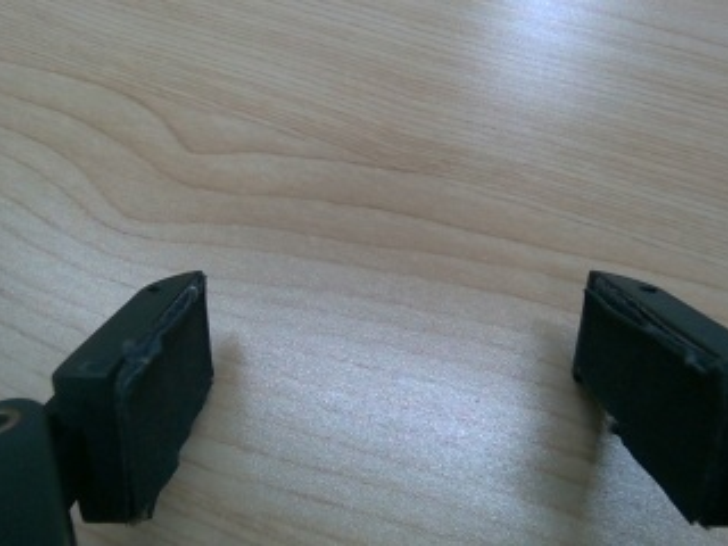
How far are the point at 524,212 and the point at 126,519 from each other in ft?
0.350

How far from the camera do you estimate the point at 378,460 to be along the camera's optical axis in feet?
0.322

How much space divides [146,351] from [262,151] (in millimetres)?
81

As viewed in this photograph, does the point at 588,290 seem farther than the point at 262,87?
No

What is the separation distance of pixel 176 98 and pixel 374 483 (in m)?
0.118

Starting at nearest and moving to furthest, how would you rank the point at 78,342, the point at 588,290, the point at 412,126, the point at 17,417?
the point at 17,417 < the point at 588,290 < the point at 78,342 < the point at 412,126

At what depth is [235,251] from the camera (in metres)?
0.120

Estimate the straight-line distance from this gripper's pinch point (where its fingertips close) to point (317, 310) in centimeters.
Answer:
1.6

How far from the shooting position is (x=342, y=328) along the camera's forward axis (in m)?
0.111

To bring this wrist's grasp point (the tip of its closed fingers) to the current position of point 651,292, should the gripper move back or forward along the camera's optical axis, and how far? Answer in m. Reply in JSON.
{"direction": "back", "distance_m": 0.031}

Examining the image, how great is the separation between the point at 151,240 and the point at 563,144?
112 millimetres

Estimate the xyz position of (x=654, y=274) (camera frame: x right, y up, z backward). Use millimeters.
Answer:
(69, 0, -119)

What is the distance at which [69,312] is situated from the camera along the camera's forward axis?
0.111 metres

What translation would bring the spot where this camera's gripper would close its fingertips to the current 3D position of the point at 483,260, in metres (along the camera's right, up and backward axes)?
(0.023, 0.009, -0.007)

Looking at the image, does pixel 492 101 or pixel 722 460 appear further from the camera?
pixel 492 101

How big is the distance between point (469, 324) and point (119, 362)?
0.074 metres

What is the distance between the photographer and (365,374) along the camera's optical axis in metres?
0.106

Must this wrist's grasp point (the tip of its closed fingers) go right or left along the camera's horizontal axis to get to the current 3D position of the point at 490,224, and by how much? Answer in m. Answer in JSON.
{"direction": "right", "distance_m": 0.026}

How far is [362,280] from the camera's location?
0.117 metres

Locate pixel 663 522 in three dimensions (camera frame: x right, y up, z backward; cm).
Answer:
(5.6, -4.7, -9.4)

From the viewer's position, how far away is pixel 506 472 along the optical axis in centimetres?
9.8

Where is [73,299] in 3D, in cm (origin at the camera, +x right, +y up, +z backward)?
(-6.8, -0.6, -11.3)

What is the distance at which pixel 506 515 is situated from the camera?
9.4cm

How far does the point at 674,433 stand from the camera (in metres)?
0.068

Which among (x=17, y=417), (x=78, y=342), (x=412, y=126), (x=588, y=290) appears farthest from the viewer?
(x=412, y=126)

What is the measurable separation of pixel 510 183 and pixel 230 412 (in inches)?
3.51
